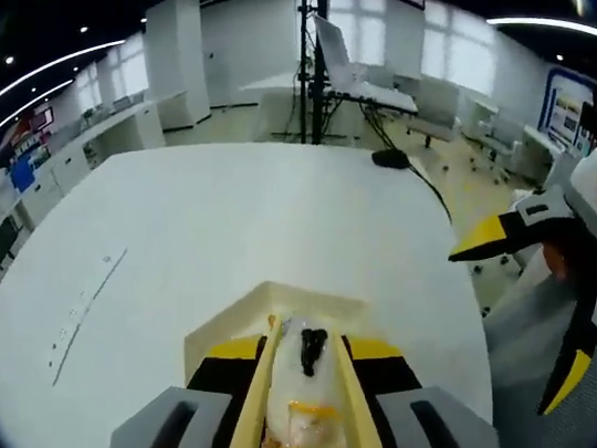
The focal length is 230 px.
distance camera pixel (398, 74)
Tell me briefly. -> Along the camera's viewing axis, pixel (398, 74) is 3322 mm out.
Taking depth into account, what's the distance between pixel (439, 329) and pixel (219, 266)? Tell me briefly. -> The actual distance between pixel (439, 329) and pixel (219, 266) is close to 303 mm.
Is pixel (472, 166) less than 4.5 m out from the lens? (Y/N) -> Y
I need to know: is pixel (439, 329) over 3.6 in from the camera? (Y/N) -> Y
